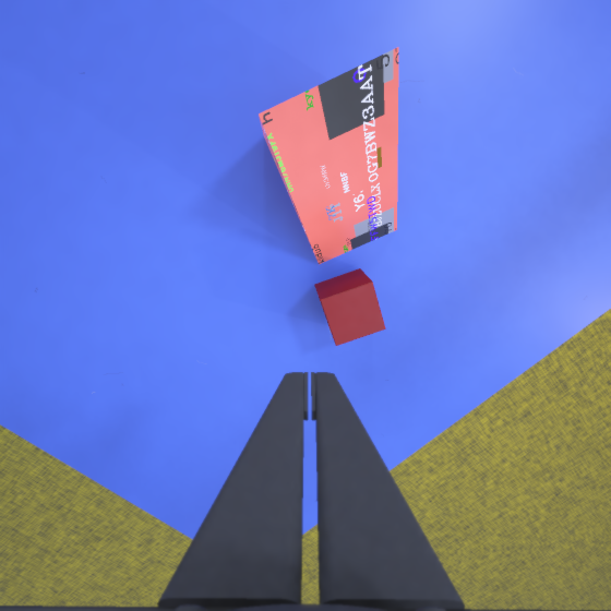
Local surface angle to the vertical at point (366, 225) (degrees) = 47°
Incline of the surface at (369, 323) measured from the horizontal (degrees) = 0°
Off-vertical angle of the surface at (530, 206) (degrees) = 90°
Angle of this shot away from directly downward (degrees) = 21°
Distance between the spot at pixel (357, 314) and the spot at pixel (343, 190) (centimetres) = 9 cm
